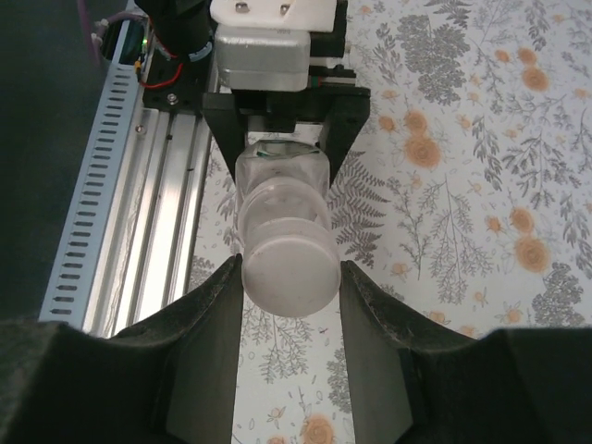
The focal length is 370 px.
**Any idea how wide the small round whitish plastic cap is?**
0.037 meters

